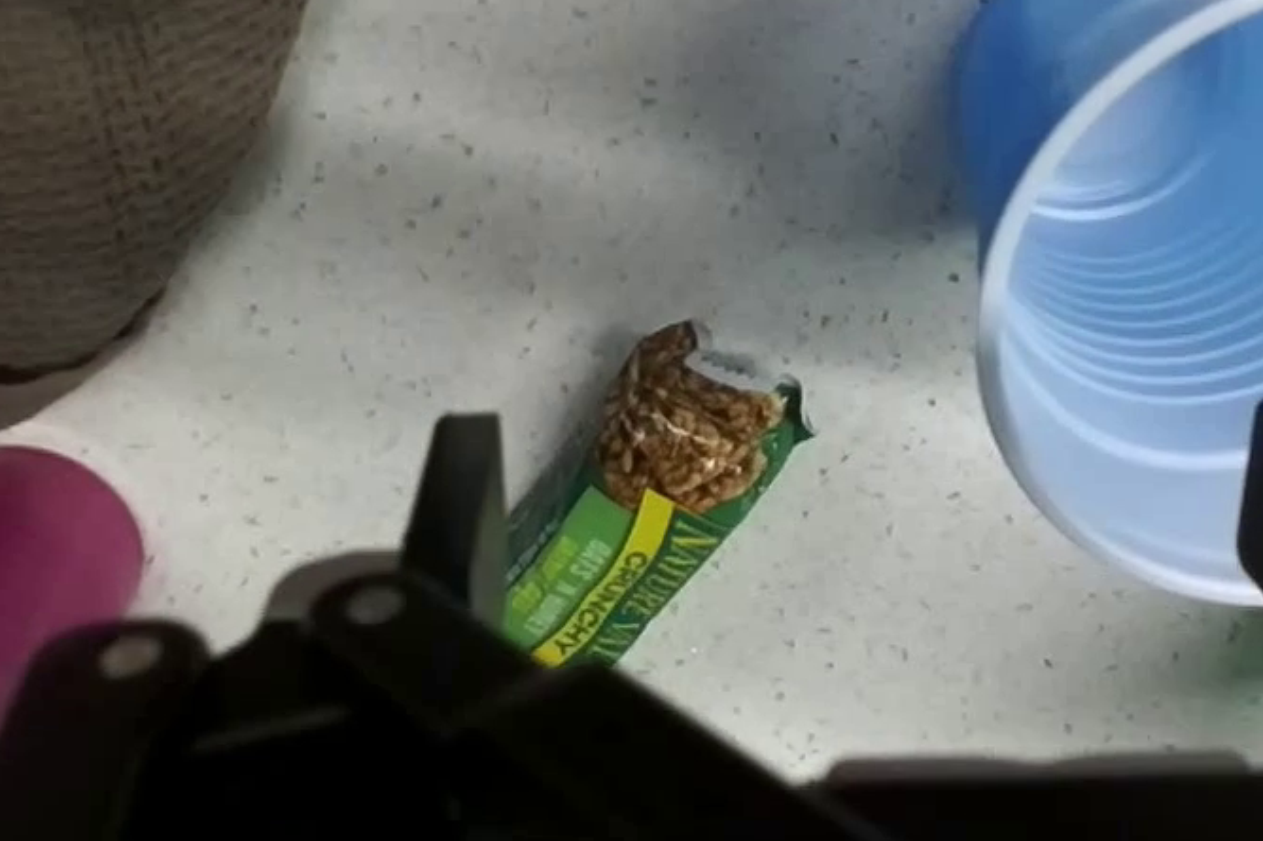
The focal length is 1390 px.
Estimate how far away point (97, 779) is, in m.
0.095
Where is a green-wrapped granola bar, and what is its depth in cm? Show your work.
Position in the image: (615, 532)
Edges: (585, 460), (709, 553)
Apparent size = sqrt((709 - 585)^2 + (553 - 460)^2) = 155 px
Actual size: about 3.7 cm
Depth = focal length * actual size / apparent size = 1390 * 3.7 / 155 = 33.2 cm
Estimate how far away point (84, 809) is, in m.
0.092
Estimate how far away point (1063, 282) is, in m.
0.269
